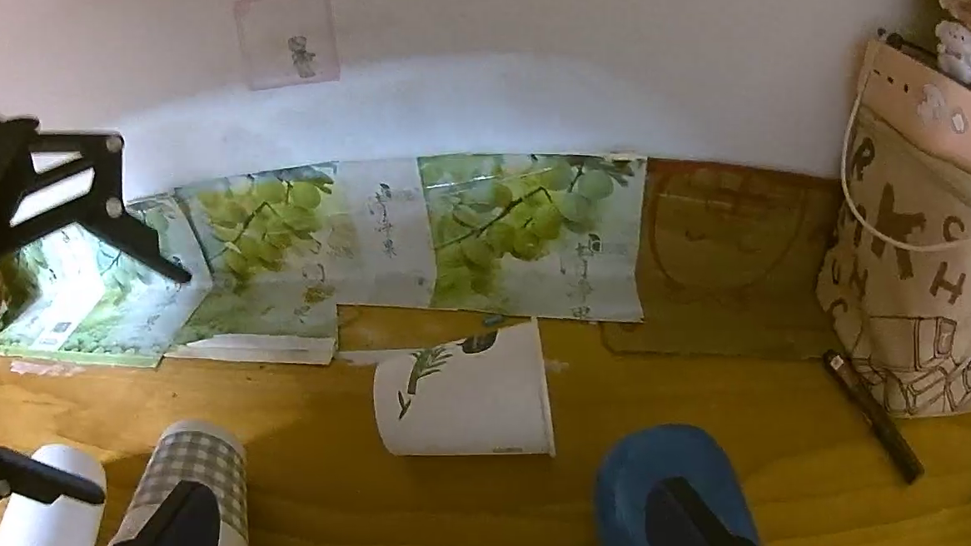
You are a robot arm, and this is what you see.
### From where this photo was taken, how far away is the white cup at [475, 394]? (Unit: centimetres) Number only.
22.7

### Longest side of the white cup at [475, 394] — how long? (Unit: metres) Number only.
0.082

